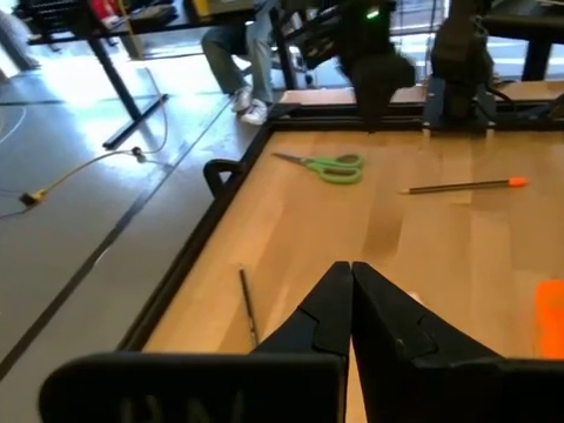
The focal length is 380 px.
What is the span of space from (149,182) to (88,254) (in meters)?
0.583

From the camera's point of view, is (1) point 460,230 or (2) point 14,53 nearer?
(1) point 460,230

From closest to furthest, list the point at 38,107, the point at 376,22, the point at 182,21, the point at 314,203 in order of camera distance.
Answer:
1. the point at 376,22
2. the point at 314,203
3. the point at 182,21
4. the point at 38,107

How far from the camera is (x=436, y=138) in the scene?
26.02 inches

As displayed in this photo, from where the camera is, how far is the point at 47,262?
207.7 centimetres

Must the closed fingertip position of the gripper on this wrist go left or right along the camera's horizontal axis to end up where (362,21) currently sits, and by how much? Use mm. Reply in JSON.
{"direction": "right", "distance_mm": 65}

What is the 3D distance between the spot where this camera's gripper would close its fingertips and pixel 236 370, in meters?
0.076

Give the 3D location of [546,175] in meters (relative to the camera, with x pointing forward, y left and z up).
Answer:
(0.533, -0.397, 0.054)

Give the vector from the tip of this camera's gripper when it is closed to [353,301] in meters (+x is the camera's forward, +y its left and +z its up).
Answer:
(-0.026, 0.004, 0.001)

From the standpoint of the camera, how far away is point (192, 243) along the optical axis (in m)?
0.586

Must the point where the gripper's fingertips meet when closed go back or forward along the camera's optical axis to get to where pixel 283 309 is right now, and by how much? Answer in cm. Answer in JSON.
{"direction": "forward", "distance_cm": 37.3}

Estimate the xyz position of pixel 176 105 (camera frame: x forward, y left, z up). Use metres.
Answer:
(3.204, 0.850, 0.870)

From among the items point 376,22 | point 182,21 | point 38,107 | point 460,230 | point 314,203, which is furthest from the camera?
point 38,107

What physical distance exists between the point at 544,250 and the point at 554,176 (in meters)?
0.152

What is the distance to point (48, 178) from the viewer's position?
2.767 m

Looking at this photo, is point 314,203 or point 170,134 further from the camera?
point 170,134

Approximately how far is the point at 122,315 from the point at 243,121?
157.7 cm

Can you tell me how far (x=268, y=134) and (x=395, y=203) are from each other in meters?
0.333

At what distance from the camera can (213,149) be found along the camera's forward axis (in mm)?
2569

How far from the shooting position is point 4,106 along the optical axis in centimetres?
407.2

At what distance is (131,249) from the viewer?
1.994 m

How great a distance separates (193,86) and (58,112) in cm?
130.1

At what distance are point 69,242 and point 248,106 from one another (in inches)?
57.79

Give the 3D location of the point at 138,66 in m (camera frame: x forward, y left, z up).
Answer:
(3.885, 1.406, 1.430)

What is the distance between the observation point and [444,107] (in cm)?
65.7

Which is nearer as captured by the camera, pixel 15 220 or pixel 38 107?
pixel 15 220

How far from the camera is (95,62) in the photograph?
4164mm
